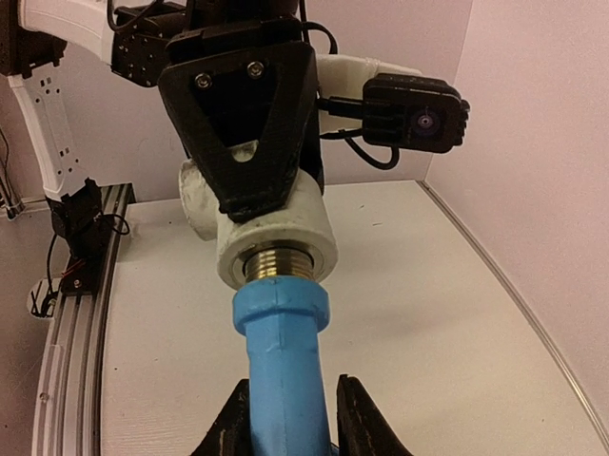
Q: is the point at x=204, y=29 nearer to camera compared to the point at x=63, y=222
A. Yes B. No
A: A
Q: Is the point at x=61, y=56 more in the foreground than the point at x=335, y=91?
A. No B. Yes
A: A
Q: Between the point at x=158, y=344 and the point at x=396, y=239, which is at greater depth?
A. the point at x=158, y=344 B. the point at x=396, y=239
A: B
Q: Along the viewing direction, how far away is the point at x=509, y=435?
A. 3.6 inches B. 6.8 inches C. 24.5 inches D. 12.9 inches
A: D
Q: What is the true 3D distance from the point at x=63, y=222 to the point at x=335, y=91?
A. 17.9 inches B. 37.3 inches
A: A
